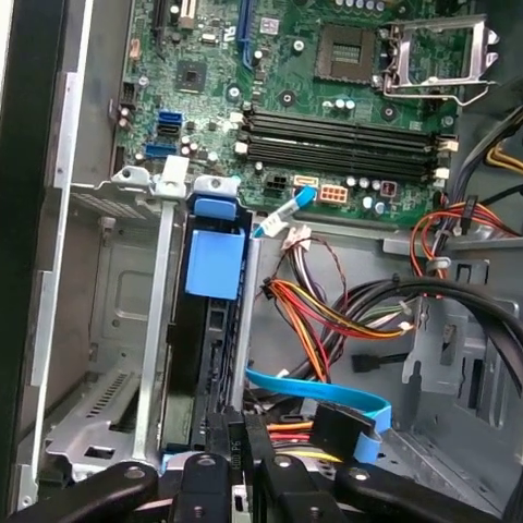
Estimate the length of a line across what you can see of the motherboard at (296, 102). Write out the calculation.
Actual span ≈ 24.4 cm
Edges: (121, 89), (455, 115)
Apparent span = √((455 - 121)² + (115 - 89)²) = 335 px
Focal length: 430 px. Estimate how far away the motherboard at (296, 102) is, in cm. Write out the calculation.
Depth = focal length · actual span / apparent span = 430 · 24.4 / 335 = 31.3 cm
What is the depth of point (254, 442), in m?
0.125
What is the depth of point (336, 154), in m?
0.308
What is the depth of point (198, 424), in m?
0.179
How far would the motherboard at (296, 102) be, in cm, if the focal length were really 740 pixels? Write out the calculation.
Depth = focal length · actual span / apparent span = 740 · 24.4 / 335 = 53.9 cm
